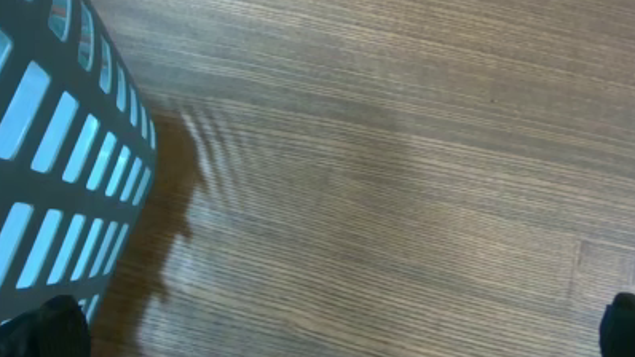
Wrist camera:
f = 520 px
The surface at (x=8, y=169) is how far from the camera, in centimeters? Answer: 15.1 cm.
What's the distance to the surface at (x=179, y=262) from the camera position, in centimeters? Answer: 31.9 cm.
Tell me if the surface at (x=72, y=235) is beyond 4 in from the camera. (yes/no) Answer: Yes.
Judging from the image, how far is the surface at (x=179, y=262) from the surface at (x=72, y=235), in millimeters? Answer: 106 mm.
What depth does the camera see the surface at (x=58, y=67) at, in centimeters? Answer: 15.7 cm.
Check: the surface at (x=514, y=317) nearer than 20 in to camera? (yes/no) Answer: Yes.
